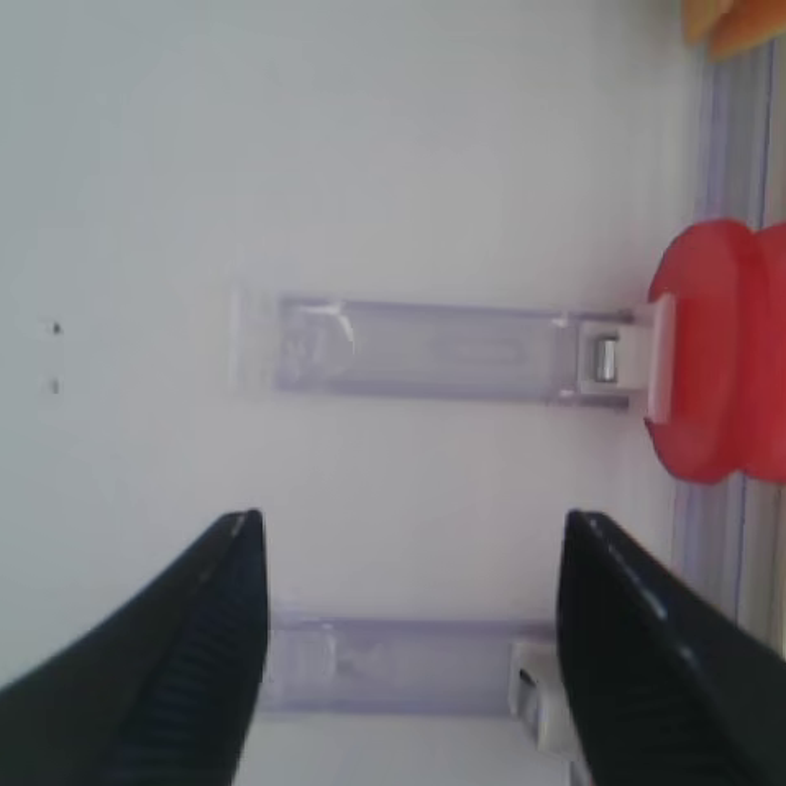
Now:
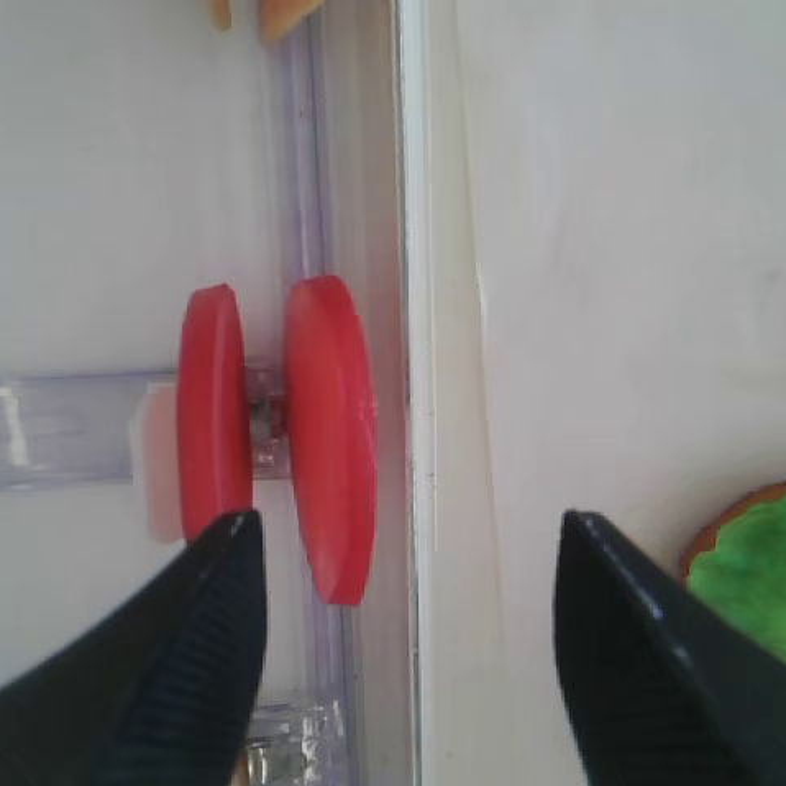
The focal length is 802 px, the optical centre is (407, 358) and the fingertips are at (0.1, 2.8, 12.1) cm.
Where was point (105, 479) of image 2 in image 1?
[535, 402]
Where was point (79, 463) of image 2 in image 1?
[516, 384]
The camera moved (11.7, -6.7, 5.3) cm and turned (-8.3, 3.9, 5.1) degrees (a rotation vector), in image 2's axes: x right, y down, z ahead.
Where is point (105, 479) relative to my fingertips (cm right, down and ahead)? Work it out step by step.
In image 1: (535, 402)
Lens distortion: small
With the camera's turn undone = (535, 402) rotated by (8.3, -3.9, -5.1) degrees = (478, 277)
Parallax in x = 478 - 105 = 373 px
Pixels from centre = 478 - 407 = 71 px
Depth = (focal length · move right - pixels from centre · move ahead) / parallax = (802 · 11.7 - 71 · 5.3) / 373 = (9383.4 - 376.3) / 373 = 9007.1 / 373 = 24.1 cm
Right of the camera = (x - centre x) · depth / focal length = (105 - 407) · 24.1 / 802 = -9.1 cm
Down from the camera = (y - centre y) · depth / focal length = (479 - 358) · 24.1 / 802 = 3.6 cm
From the fingertips = (right, down, depth) - fingertips = (-9.1, 3.6, 24.1) - (0.1, 2.8, 12.1) = (-9.2, 0.8, 12.0) cm
Between the fingers? no
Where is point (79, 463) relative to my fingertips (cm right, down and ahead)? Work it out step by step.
In image 1: (516, 384)
Lens distortion: small
With the camera's turn undone = (516, 384) rotated by (8.3, -3.9, -5.1) degrees = (458, 260)
Parallax in x = 458 - 79 = 379 px
Pixels from centre = 458 - 407 = 51 px
Depth = (focal length · move right - pixels from centre · move ahead) / parallax = (802 · 11.7 - 51 · 5.3) / 379 = (9383.4 - 270.3) / 379 = 9113.1 / 379 = 24.0 cm
Right of the camera = (x - centre x) · depth / focal length = (79 - 407) · 24.0 / 802 = -9.8 cm
Down from the camera = (y - centre y) · depth / focal length = (463 - 358) · 24.0 / 802 = 3.1 cm
From the fingertips = (right, down, depth) - fingertips = (-9.8, 3.1, 24.0) - (0.1, 2.8, 12.1) = (-9.9, 0.3, 11.9) cm
Between the fingers? no
